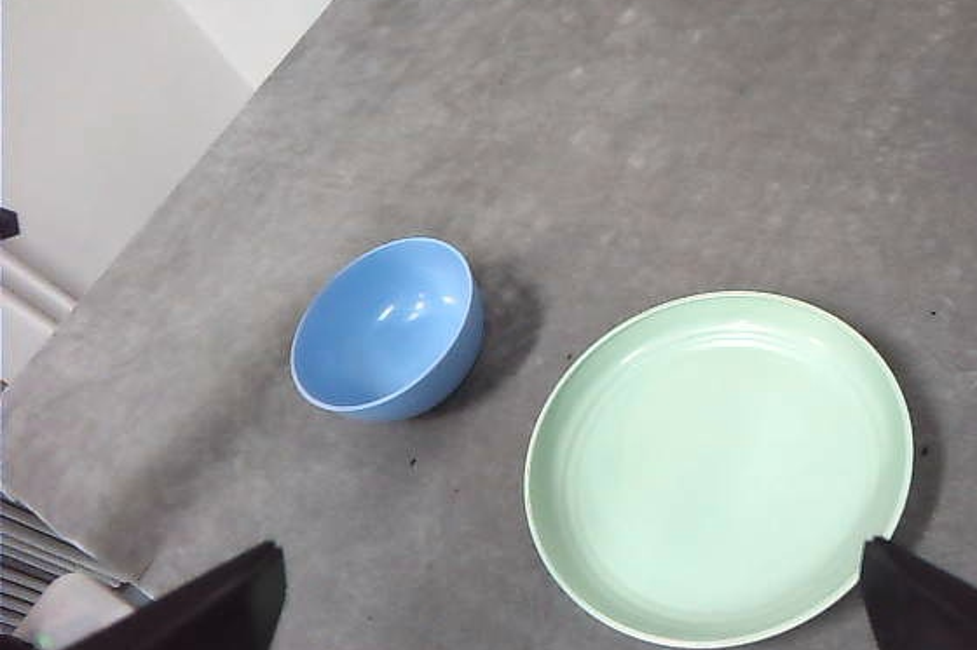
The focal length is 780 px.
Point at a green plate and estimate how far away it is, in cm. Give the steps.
Position in the image: (719, 455)
Endpoints: (526, 470), (911, 470)
Apparent span = 911 - 526 = 385 px
True span ≈ 19.5 cm
Depth = focal length · true span / apparent span = 780 · 19.5 / 385 = 39.5 cm
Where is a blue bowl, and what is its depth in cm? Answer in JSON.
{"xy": [389, 335], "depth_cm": 55.9}
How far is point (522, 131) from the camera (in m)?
0.642
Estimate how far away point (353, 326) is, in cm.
55.4
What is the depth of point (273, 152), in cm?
77.6
